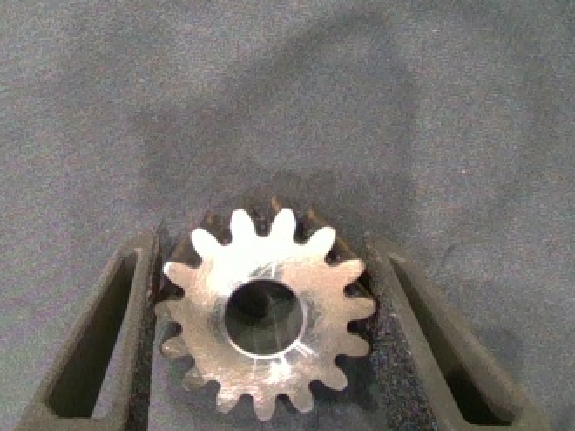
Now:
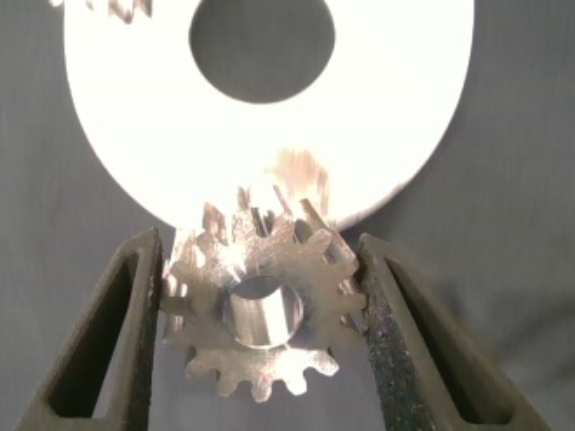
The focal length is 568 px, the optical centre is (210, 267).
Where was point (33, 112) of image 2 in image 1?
out of view
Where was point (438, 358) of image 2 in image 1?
on the gripper
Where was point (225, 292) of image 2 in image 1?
moved
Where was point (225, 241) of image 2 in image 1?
moved
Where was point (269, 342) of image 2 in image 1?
moved
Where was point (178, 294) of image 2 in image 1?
moved
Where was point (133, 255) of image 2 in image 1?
on the gripper
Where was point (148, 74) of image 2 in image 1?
out of view
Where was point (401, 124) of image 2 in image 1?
out of view
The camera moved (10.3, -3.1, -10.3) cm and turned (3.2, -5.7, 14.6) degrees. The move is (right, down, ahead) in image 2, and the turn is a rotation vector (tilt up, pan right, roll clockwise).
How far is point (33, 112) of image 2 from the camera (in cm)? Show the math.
Match in image 1: out of view, so can't triangulate
Estimated depth ≈ 21.2 cm
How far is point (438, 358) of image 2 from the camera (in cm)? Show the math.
Match in image 1: it moves with the camera, so can't triangulate
Estimated depth ≈ 9.5 cm
